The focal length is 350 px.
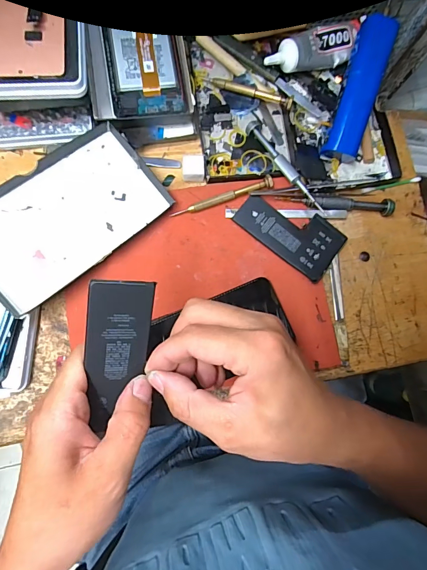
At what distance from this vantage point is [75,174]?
0.341m

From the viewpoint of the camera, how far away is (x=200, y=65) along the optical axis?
386 millimetres

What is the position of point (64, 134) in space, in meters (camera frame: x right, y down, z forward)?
(-0.149, -0.150, 0.351)

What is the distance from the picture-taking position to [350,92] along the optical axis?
1.138 ft

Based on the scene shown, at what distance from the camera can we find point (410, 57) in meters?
0.342

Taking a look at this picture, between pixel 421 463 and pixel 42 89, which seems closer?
pixel 421 463

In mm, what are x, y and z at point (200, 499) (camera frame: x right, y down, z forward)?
(-12, 208, 341)

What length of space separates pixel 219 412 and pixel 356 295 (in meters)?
0.222

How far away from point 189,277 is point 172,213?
68 mm

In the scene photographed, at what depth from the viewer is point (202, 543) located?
293 millimetres

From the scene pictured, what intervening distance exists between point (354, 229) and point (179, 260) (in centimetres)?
19.1

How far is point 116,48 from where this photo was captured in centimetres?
34.8

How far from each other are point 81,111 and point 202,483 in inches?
15.70

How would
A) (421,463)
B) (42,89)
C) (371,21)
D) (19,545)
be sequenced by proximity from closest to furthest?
(19,545), (421,463), (42,89), (371,21)

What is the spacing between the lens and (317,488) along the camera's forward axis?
33.2 cm

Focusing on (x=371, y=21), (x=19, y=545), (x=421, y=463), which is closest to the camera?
(x=19, y=545)

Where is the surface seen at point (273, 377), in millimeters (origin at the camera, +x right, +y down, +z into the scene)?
(34, 52, 198)

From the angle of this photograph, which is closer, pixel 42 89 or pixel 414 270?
pixel 42 89

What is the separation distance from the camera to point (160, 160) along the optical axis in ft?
1.217

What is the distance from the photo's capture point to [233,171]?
0.372 metres

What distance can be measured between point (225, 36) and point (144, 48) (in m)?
0.086

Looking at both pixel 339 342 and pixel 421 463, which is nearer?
pixel 421 463

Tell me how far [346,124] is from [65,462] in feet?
1.222
